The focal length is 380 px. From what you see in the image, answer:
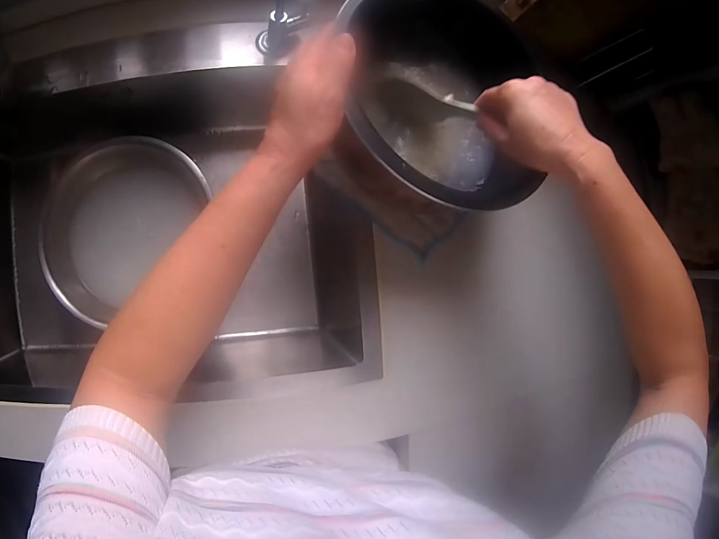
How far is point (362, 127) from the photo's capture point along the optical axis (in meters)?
0.266

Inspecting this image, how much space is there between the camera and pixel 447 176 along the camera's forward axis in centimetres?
41.2

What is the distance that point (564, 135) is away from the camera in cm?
24.0

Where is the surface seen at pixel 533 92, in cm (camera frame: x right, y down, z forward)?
(14.2, -13.5, 25.5)

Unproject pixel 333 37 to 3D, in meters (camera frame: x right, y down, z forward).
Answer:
(-0.014, -0.174, 0.249)

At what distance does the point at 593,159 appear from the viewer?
0.234 metres

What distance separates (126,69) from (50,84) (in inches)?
7.24

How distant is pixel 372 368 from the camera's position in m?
0.440

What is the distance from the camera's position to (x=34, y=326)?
45.8cm

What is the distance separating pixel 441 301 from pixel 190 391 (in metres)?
0.306

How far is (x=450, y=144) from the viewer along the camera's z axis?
40.7 cm

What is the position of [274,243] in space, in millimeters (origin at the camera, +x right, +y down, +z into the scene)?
(-132, -40, 586)

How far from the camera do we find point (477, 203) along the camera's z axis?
29.2 cm

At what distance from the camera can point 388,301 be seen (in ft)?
1.450

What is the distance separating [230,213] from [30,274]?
19.58 inches
